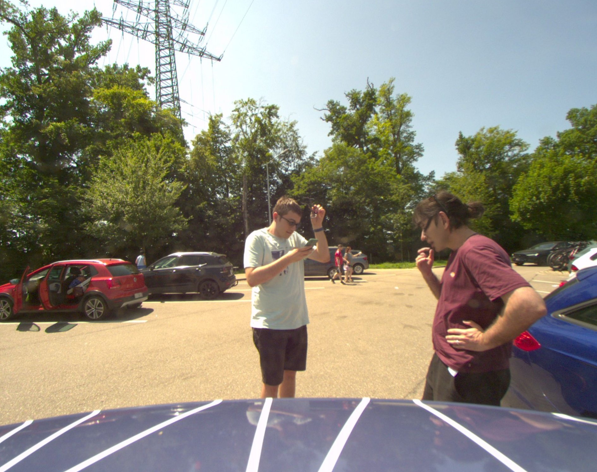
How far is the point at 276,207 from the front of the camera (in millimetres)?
29977

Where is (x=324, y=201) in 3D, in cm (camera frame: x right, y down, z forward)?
(262, -385, 3363)

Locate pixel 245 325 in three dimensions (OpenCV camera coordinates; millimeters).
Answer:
(-387, 639, 1979)

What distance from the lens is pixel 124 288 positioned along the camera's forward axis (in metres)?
6.68

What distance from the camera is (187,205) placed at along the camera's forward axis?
74.3ft

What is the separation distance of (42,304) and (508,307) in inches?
311

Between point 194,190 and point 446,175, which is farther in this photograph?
point 446,175

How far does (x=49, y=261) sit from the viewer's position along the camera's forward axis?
59.7 feet

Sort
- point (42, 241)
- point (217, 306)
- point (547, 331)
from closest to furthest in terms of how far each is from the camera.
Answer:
point (547, 331), point (217, 306), point (42, 241)

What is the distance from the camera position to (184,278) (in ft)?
29.7

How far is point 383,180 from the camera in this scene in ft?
101

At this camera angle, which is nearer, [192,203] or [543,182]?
[192,203]

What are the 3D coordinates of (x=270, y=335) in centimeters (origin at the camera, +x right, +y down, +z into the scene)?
(-20, 68, 191)

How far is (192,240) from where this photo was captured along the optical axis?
885 inches

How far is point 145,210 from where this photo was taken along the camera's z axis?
14.9m

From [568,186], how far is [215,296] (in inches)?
1196

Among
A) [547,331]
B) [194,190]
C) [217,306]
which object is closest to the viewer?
[547,331]

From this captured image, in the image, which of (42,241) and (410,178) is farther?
(410,178)

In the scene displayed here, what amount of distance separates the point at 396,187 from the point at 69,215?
1020 inches

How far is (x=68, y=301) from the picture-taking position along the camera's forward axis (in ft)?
20.8

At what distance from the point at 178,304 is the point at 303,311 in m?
8.23

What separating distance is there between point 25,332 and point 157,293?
11.7 feet

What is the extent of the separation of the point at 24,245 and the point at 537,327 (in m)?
24.6
